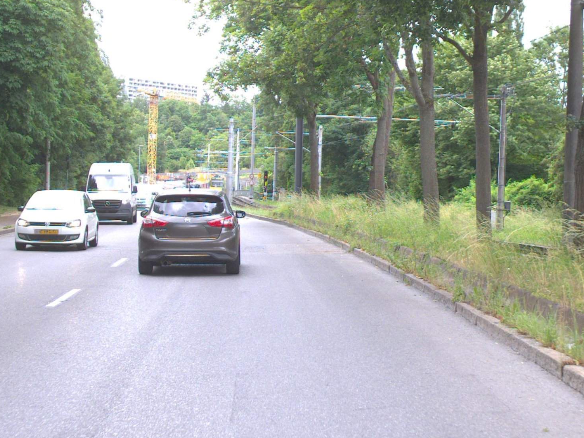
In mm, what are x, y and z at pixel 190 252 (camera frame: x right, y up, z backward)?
(-1685, -558, -22673)

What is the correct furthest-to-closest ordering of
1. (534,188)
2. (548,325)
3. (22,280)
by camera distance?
(534,188), (22,280), (548,325)

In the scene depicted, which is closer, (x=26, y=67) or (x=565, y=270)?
(x=565, y=270)

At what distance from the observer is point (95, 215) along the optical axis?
32949 millimetres

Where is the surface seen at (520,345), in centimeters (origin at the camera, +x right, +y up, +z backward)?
(217, -119, -1289)

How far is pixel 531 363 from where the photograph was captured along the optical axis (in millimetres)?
11878

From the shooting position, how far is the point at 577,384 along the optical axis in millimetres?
10475

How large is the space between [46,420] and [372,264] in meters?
17.9

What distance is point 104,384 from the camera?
34.4 ft

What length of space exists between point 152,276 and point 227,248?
1.41 meters

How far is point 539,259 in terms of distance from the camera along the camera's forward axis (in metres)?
15.2

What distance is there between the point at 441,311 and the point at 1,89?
37.2m

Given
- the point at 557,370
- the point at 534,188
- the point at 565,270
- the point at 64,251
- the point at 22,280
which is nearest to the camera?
the point at 557,370

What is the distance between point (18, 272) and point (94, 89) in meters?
49.5

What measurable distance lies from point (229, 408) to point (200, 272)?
48.8 ft

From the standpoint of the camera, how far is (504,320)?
14272mm

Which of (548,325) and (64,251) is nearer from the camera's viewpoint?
(548,325)

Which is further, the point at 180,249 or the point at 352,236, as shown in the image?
the point at 352,236

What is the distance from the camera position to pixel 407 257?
25.0 meters

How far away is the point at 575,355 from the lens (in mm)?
11078

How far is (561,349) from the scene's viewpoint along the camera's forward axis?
11.7 meters

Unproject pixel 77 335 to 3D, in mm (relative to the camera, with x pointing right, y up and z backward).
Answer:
(-2184, -1180, -13882)

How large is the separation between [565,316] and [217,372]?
3.86m
